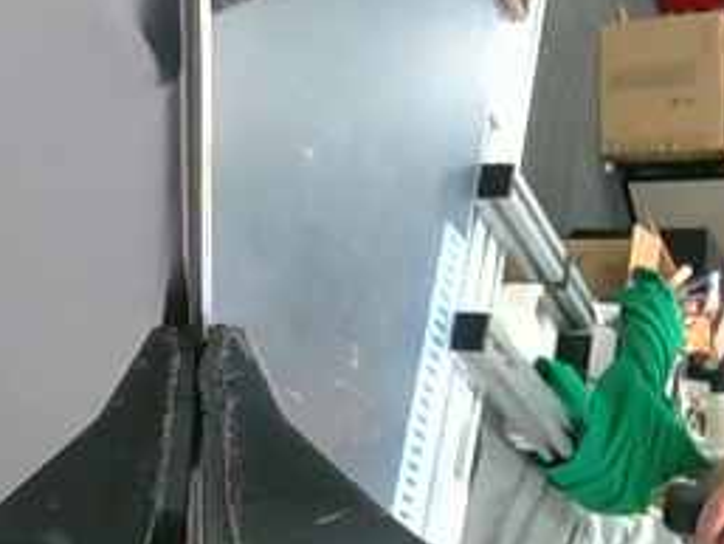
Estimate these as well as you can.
nearer the camera? the point at (426, 441) or the point at (156, 300)
the point at (156, 300)

How much extra depth does the point at (674, 54) have over the point at (342, 204)?
160.6 in

Say which is nearer to the lens: the point at (246, 455) or the point at (139, 334).
the point at (246, 455)

How far off is the point at (708, 221) from whoever took this picture?
186.1 in

